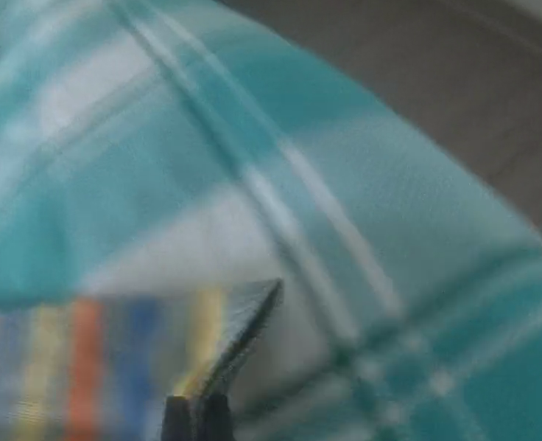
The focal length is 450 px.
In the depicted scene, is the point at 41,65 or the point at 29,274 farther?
the point at 41,65

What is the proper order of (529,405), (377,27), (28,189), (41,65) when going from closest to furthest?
(529,405) < (28,189) < (41,65) < (377,27)

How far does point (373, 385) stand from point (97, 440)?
3.50 inches

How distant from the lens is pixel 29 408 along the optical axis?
14.2cm

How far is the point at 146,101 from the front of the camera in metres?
0.207

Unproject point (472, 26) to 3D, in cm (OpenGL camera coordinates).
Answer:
(42.8, 41.3, -82.3)

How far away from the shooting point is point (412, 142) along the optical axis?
0.160m

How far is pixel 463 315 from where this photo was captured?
11.6 cm

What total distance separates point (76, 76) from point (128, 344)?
188 millimetres

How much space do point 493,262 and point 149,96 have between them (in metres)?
0.165

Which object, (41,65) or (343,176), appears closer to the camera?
(343,176)

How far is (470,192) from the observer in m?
0.141

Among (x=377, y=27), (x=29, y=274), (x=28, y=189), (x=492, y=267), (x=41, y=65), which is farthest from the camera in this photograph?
(x=377, y=27)

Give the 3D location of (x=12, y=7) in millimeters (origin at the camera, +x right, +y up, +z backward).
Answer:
(-369, 344, -558)

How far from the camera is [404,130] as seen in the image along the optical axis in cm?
16.5

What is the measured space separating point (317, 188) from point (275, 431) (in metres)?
0.078

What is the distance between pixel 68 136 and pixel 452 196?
0.184 meters

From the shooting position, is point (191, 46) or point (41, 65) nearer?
point (191, 46)

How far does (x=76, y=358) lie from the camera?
145 millimetres

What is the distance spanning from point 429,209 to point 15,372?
0.166 metres

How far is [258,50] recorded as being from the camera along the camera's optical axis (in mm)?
214

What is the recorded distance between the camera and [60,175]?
0.203 metres

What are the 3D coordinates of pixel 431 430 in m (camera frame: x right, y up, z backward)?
(0.043, -0.051, -0.101)
